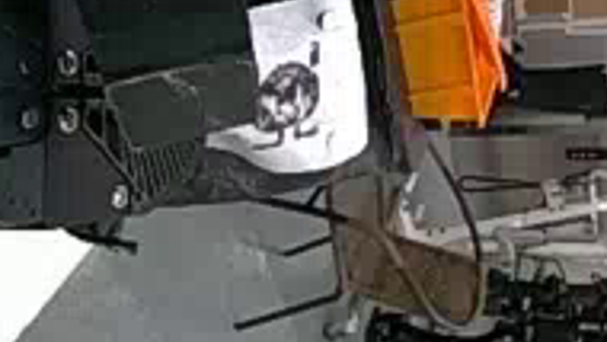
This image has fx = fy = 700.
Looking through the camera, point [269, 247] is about 8.3 ft away.
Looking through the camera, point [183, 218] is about 6.9 ft away.
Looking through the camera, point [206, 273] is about 7.3 ft away.
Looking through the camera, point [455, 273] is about 6.9 ft away.
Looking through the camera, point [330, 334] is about 9.6 ft away.
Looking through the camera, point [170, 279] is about 6.8 ft away.
